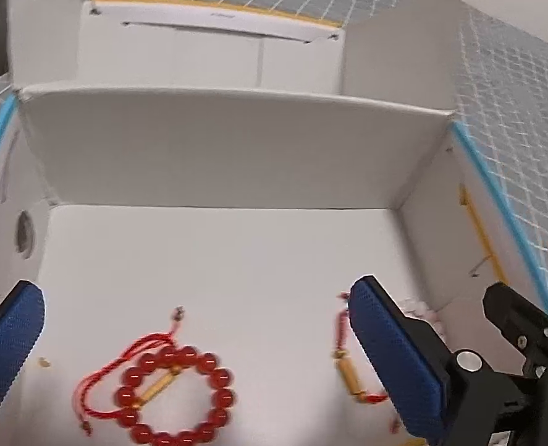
Please tell me whether the surface at (73, 379) or the surface at (217, 67) is farther from the camera.
a. the surface at (217, 67)
b. the surface at (73, 379)
a. the surface at (217, 67)
The surface at (165, 27) is how far from the camera?
a. 15.5 in
b. 32.3 in
c. 67.4 in
d. 7.4 in
a. 15.5 in
In three-dimensional space, how far apart are the surface at (165, 27) and the surface at (261, 182)?
a. 9.7 in
b. 17.7 in
a. 9.7 in
How far is the surface at (401, 385) to the surface at (217, 67)?
a. 16.6 in
b. 27.4 in
a. 16.6 in
